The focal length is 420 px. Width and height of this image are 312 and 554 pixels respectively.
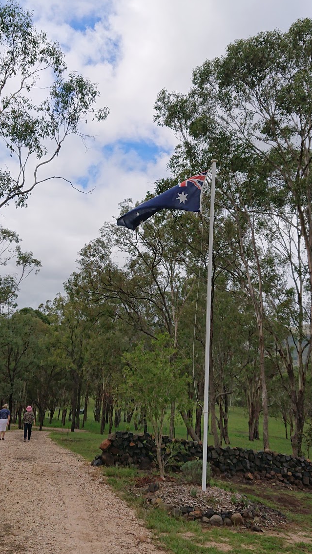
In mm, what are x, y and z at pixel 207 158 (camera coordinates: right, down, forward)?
(2497, -5793, 20342)

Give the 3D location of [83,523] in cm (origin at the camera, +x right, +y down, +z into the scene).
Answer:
(-139, 471, 809)

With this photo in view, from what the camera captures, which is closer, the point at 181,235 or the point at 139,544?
the point at 139,544

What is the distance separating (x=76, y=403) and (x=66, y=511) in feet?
85.4

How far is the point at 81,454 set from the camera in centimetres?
1779

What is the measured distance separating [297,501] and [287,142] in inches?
600

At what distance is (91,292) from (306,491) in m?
13.9

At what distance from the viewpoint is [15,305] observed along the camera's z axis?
35.7m

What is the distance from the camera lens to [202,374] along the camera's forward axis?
33906 millimetres

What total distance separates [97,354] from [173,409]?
1613 cm

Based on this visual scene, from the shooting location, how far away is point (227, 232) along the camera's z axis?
75.2 ft

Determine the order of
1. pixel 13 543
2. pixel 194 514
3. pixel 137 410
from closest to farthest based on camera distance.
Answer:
pixel 13 543 < pixel 194 514 < pixel 137 410

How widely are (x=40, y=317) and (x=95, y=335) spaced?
28.6m

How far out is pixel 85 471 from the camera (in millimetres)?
13584

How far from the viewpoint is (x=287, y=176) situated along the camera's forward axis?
66.2 feet

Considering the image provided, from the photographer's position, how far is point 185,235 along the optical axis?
22.1 m

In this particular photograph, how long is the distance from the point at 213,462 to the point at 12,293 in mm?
25204

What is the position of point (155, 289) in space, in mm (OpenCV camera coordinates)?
(-35, 737, 25681)

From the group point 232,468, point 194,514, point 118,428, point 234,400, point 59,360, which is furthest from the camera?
point 234,400

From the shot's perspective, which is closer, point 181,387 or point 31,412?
point 181,387

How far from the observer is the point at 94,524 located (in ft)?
26.4

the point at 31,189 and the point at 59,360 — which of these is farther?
the point at 59,360

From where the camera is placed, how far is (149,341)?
3015 cm
